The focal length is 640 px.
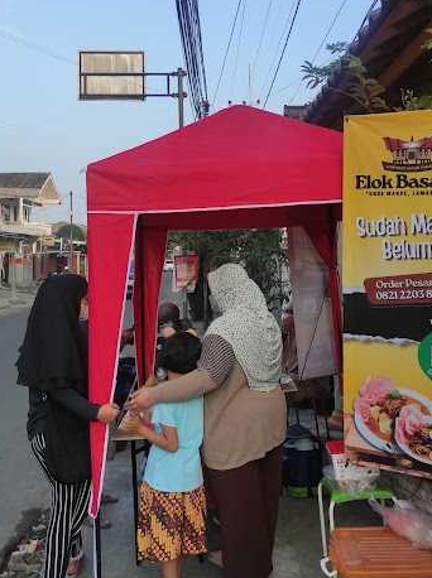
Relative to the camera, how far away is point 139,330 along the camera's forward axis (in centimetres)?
528

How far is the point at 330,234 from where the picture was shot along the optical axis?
5328 mm

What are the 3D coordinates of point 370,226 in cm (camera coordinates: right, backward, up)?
(77, -320, 31)

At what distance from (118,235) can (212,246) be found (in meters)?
7.36

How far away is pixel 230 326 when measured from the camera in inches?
126

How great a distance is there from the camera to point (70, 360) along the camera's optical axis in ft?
10.3

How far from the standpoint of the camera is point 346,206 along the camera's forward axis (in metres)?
3.21

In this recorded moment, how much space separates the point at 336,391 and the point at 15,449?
3.18m

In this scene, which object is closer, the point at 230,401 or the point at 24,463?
the point at 230,401

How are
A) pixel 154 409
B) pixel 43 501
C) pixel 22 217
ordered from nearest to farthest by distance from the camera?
pixel 154 409 → pixel 43 501 → pixel 22 217

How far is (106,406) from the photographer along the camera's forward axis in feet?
10.4

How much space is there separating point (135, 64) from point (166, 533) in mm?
12751

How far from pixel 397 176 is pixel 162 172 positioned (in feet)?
3.90

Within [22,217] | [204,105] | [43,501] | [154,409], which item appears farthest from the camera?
[22,217]

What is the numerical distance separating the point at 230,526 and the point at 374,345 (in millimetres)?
1142

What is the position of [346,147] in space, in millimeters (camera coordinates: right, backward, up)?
(661, -3191, 719)

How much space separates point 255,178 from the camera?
3.28 m

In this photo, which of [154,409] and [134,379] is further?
[134,379]

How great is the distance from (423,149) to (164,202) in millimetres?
1321

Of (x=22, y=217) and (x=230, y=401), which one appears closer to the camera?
(x=230, y=401)

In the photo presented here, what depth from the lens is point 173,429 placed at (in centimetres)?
314

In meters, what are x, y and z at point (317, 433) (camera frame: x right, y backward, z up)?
(0.82, -5.27, -1.16)

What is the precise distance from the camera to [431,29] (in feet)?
12.5
